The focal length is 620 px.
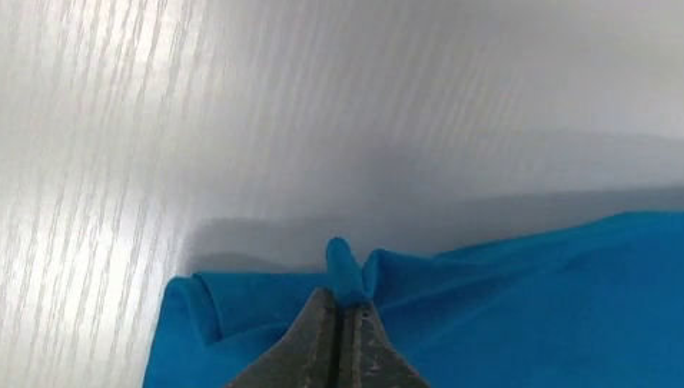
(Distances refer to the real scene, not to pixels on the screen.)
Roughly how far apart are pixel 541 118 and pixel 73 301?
0.152m

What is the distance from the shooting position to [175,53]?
173 millimetres

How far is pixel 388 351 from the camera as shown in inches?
4.02

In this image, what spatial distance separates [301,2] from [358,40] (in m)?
0.019

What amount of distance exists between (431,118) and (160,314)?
3.97 inches

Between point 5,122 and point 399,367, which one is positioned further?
point 5,122

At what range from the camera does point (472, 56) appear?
18.4cm

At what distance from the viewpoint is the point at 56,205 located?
7.04 inches

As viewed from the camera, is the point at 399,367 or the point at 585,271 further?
the point at 585,271

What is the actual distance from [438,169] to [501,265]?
0.120 feet

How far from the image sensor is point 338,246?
0.175 metres

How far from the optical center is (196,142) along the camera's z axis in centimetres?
17.9

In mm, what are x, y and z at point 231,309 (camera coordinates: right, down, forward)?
(-33, 35, 183)

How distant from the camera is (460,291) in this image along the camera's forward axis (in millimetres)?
195

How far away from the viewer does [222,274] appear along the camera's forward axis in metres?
0.186

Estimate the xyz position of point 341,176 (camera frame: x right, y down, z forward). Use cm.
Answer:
(0.0, -0.5, 18.7)

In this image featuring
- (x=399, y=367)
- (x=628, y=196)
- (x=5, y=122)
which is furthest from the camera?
(x=628, y=196)

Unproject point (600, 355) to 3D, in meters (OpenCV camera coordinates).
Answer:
(0.092, 0.057, 0.212)

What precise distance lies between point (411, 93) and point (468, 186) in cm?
3.4

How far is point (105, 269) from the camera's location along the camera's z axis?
0.606 feet

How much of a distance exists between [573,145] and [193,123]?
0.381 feet

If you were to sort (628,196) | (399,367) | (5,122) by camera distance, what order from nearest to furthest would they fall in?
(399,367) → (5,122) → (628,196)
